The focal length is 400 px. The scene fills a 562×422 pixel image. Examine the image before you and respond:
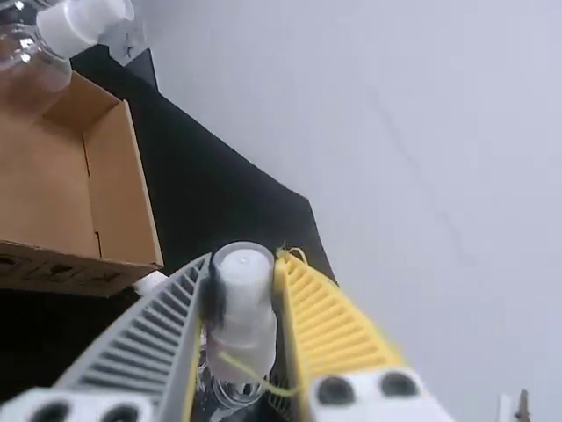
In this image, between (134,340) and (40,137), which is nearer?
(134,340)

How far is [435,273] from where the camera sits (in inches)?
28.66

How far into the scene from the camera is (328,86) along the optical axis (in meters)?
0.888

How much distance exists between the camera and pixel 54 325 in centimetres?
24.1

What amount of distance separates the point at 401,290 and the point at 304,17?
65.3 centimetres

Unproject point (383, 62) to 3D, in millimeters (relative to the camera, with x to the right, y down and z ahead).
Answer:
(231, -296, 833)

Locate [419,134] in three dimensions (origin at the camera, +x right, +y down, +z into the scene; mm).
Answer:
(286, -137, 777)

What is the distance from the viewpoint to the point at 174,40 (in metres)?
1.157

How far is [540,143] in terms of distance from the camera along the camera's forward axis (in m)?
0.675

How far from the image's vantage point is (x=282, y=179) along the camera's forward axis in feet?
2.963

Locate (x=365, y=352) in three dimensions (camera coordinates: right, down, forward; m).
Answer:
(0.021, 0.033, 0.088)

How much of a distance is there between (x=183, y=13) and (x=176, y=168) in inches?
34.42

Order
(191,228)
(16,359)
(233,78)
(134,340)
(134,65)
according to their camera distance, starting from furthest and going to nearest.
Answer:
1. (134,65)
2. (233,78)
3. (191,228)
4. (16,359)
5. (134,340)

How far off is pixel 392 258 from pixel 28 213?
2.114 feet

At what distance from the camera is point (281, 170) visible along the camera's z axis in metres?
0.908

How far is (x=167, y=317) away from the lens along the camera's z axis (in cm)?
10.1

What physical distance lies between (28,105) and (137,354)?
19.5cm

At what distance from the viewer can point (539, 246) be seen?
65.9 centimetres

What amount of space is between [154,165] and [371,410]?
381 millimetres

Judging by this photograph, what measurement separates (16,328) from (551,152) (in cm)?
76.8

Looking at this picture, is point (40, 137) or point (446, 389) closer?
point (40, 137)

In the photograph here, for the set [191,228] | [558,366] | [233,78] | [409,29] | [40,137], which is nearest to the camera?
[40,137]
